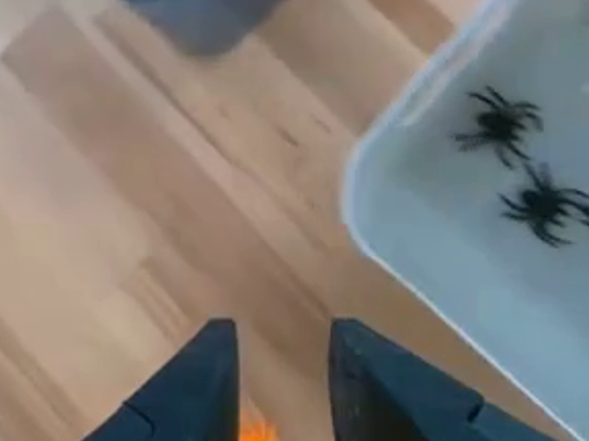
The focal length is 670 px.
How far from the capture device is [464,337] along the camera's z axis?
0.263 m

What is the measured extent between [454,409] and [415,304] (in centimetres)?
20.8

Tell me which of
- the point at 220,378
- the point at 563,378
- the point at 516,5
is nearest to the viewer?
the point at 220,378

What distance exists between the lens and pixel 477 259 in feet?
0.910

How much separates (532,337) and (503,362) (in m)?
0.015

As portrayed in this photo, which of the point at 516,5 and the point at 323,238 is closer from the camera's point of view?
the point at 516,5

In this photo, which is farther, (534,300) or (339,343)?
(534,300)

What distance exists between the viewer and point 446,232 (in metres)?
0.279

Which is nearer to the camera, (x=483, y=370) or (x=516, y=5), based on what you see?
(x=516, y=5)

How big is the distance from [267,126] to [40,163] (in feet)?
0.347

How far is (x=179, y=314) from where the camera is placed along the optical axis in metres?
0.285

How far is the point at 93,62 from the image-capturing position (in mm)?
297

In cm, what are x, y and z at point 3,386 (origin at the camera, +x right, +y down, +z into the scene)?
(-13.2, 7.5, 28.7)

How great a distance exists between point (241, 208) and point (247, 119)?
0.127 feet

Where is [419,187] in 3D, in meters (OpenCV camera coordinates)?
(0.051, -0.013, 0.280)

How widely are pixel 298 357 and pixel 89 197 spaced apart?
116 mm

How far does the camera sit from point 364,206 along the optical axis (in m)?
0.280

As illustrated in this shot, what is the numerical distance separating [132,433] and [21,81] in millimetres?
273

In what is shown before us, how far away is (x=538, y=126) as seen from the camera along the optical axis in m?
0.279

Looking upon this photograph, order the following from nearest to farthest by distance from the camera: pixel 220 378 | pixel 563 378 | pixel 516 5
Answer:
pixel 220 378, pixel 516 5, pixel 563 378

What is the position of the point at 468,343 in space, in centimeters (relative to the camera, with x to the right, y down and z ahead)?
(6.9, 5.0, 27.6)

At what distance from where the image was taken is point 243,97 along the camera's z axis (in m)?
0.292

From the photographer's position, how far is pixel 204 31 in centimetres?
29.5
